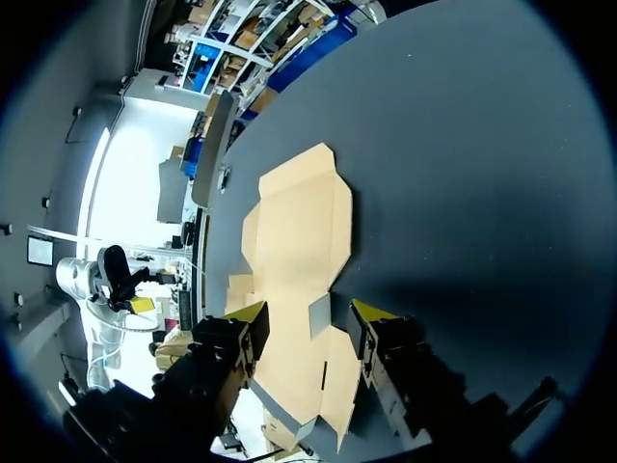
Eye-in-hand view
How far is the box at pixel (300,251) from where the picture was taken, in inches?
approximately 10.3 in
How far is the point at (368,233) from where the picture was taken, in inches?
approximately 7.3 in
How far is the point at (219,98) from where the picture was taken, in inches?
approximately 70.6 in
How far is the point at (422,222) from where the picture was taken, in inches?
approximately 5.7 in
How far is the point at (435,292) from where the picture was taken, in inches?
approximately 5.0 in
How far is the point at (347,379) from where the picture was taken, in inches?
approximately 6.6 in
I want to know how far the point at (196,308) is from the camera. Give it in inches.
approximately 47.6 in
